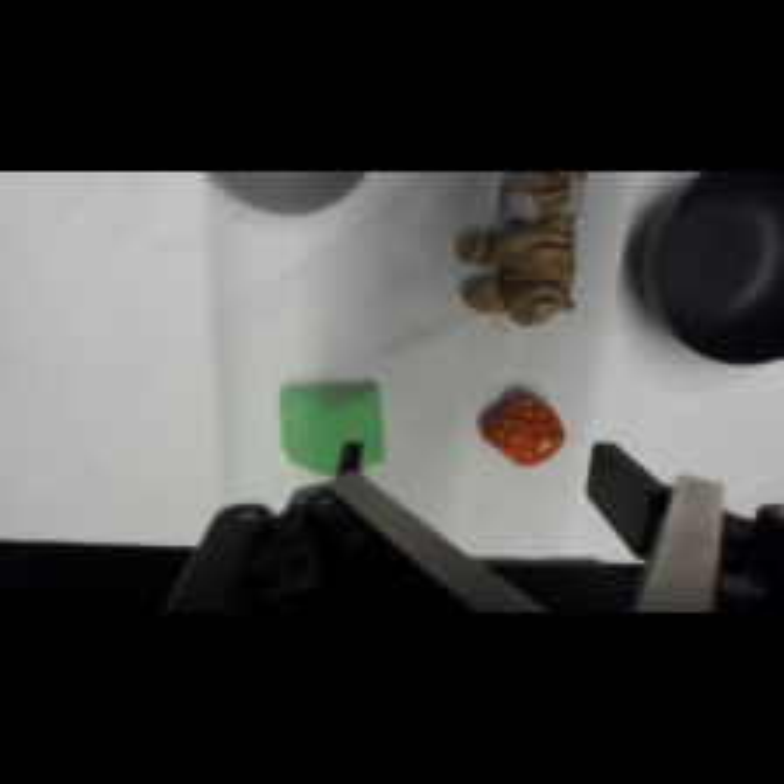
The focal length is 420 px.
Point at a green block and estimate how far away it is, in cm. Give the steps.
Pixel: (316, 421)
Opposite edges: (285, 430), (383, 430)
Size in pixels = 383 - 285 = 98 px
Actual size ≈ 9.6 cm
Depth = focal length × actual size / size in pixels = 420 × 9.6 / 98 = 41.1 cm
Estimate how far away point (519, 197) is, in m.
0.332
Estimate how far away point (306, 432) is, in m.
0.405
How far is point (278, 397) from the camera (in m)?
0.425
